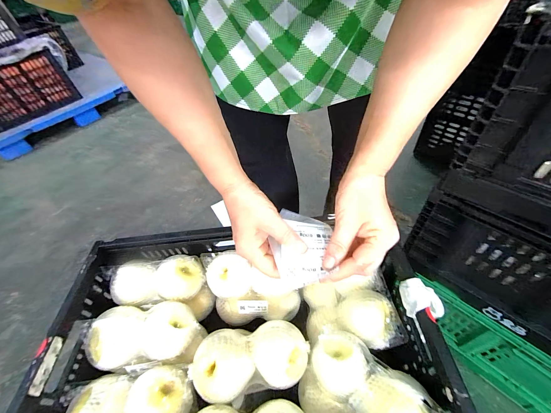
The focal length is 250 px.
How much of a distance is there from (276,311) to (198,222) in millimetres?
589

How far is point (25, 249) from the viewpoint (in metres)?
0.938

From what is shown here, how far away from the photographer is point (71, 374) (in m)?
0.411

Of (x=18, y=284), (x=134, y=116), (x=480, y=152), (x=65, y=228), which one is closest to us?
(x=480, y=152)

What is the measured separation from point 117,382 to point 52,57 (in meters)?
1.804

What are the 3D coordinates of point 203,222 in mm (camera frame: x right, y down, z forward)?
(-284, 64, 986)

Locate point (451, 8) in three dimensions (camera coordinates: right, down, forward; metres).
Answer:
(0.145, -0.162, 0.204)

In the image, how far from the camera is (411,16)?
0.762 ft

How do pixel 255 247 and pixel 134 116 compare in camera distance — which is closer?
pixel 255 247

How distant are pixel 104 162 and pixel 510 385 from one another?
5.703ft

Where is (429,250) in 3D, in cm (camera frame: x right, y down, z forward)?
(29.4, 8.4, 47.4)

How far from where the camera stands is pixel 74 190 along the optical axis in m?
1.191

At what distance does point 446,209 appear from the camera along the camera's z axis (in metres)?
0.391

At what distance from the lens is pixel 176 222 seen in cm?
98.6

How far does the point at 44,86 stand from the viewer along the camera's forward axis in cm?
139.8

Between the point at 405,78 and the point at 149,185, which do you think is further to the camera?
the point at 149,185

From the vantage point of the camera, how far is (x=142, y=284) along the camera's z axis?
49.4cm

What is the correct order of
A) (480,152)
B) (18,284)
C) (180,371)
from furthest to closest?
(18,284) > (180,371) > (480,152)

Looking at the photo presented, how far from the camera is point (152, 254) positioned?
53.9 centimetres

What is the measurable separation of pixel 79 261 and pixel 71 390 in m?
0.646

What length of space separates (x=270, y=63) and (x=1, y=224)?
137.7cm

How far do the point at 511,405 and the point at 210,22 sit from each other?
3.053 feet
